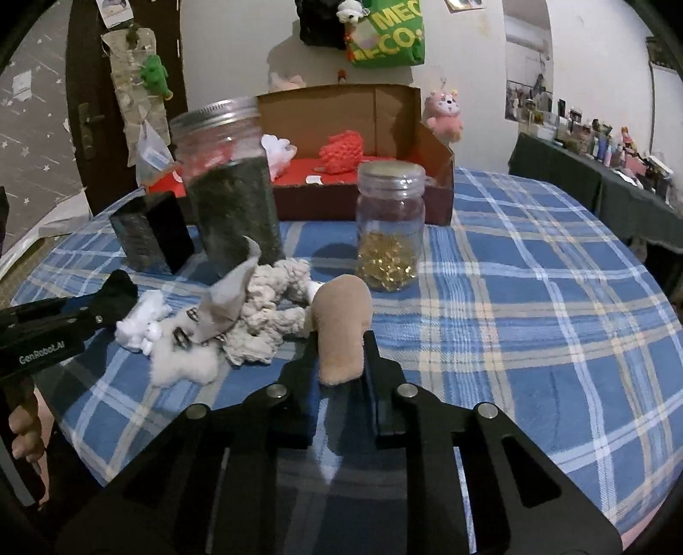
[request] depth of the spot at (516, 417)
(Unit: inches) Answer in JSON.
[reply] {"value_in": 3.6}
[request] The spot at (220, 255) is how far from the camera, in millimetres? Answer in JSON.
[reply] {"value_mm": 159}
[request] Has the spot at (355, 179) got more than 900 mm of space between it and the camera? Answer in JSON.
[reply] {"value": false}
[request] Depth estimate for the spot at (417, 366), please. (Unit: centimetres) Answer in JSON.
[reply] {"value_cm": 12.6}
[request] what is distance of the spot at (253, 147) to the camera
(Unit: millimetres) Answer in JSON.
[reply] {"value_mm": 136}
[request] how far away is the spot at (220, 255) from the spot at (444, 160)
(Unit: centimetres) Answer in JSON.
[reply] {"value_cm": 20.8}
